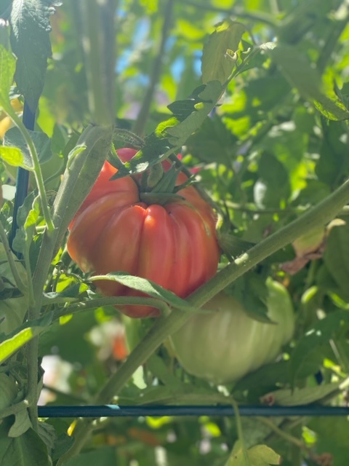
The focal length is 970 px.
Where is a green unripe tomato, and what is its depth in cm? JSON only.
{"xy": [233, 337], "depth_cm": 73.3}
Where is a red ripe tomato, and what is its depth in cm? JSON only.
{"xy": [143, 237], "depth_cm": 62.6}
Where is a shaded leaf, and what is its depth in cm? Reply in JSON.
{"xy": [144, 287], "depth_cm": 52.4}
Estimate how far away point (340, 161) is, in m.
0.777
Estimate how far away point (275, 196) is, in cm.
81.8
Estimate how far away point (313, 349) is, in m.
0.709
